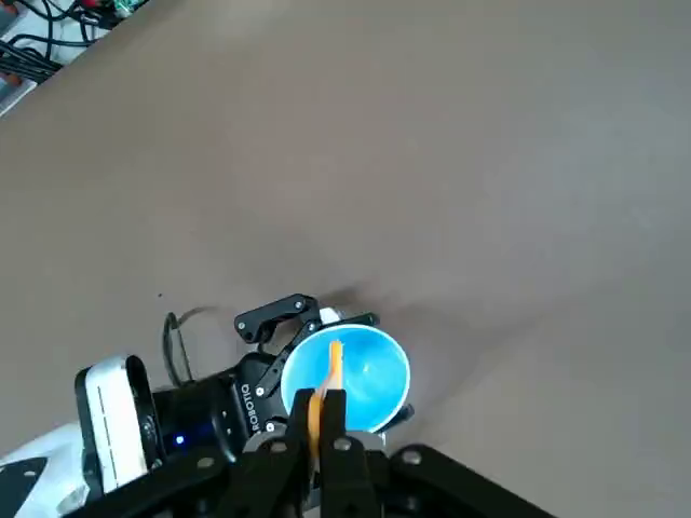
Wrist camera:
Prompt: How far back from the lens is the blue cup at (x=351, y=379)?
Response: 31.3 cm

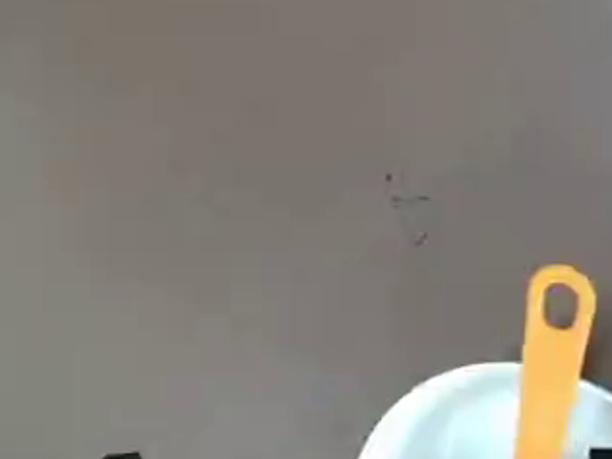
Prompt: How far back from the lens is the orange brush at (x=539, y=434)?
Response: 23.7 cm

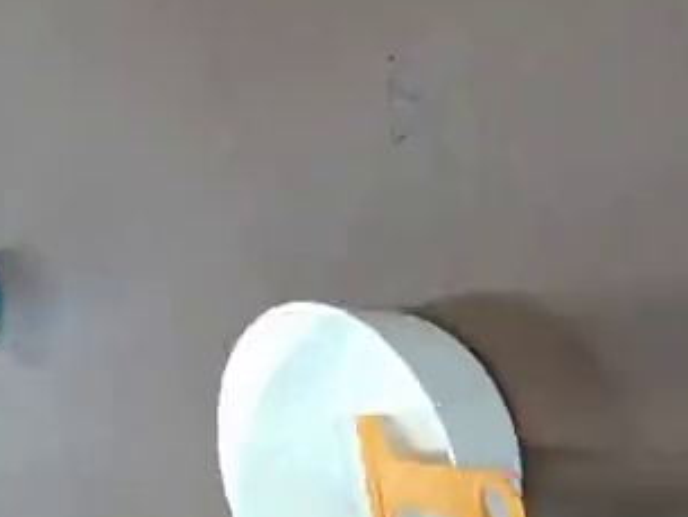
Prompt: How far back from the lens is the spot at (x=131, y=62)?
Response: 43.0 cm

